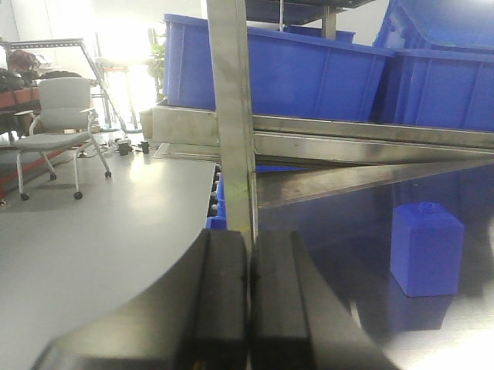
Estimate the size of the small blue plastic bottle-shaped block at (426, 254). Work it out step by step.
Actual size: about 8.0 cm
Endpoints: (425, 295), (429, 203)
Size in the image = sqrt((429 - 425)^2 + (295 - 203)^2) = 92 px
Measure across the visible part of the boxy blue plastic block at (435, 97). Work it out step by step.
Actual size: about 14.5 cm
Endpoints: (434, 126), (439, 50)
Size in the image = sqrt((439 - 434)^2 + (126 - 50)^2) = 76 px
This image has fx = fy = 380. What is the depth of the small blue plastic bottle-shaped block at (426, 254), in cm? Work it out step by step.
Distance from the camera = focal length * actual size / size in the image = 380 * 8.0 / 92 = 33.0 cm
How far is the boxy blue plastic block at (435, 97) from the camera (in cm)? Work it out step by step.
Distance from the camera = focal length * actual size / size in the image = 380 * 14.5 / 76 = 72.5 cm
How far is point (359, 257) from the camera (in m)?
0.404
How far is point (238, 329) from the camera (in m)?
0.075
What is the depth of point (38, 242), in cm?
208.2
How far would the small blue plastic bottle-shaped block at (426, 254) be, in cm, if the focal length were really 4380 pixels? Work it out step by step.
Distance from the camera = focal length * actual size / size in the image = 4380 * 8.0 / 92 = 380.9 cm
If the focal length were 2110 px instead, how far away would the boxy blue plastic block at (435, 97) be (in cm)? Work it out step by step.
Distance from the camera = focal length * actual size / size in the image = 2110 * 14.5 / 76 = 402.6 cm
